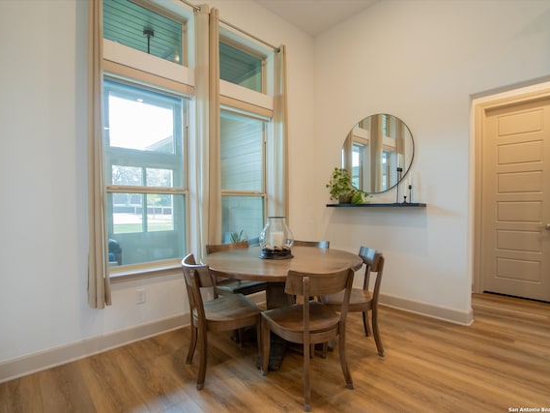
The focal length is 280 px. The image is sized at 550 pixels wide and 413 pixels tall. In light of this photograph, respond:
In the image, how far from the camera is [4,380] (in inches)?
77.9

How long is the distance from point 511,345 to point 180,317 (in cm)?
299

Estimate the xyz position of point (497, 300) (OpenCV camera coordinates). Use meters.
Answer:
(2.85, 1.20, 3.52)

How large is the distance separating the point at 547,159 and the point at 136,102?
15.4ft

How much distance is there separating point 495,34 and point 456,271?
2.31m

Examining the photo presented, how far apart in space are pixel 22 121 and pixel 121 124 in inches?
27.3

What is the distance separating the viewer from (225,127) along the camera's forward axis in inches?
131

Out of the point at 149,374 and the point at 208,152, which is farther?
the point at 208,152

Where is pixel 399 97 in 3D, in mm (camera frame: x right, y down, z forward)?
(1467, -1283, 3261)

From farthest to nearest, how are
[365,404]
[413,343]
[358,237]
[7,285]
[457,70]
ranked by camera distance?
[358,237]
[457,70]
[413,343]
[7,285]
[365,404]

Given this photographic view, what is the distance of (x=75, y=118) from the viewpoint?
2.25 metres

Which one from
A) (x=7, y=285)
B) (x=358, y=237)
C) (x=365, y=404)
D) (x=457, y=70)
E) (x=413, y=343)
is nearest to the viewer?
(x=365, y=404)

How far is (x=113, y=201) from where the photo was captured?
8.35 ft

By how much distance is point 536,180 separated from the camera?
135 inches

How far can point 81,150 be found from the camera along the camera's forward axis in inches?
89.5

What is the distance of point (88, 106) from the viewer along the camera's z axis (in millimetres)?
2191

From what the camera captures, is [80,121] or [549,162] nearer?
[80,121]

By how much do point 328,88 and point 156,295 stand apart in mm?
3414

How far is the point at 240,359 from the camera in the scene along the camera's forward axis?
222 centimetres

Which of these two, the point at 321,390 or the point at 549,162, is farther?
the point at 549,162

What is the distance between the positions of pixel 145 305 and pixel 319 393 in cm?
172

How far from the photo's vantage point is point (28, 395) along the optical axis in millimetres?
1842

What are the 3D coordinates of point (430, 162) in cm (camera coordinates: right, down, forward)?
(169, -47, 301)
